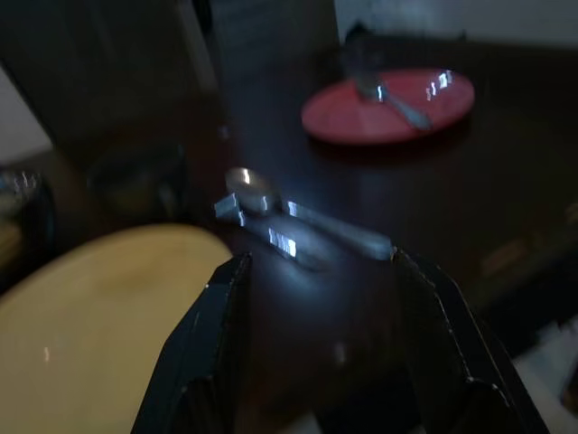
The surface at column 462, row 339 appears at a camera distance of 7.0 cm.
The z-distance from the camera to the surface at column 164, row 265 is 30.0 cm.
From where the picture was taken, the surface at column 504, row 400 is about 6.3 cm away.
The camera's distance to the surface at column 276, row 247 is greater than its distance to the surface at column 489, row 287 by 6.0 cm.
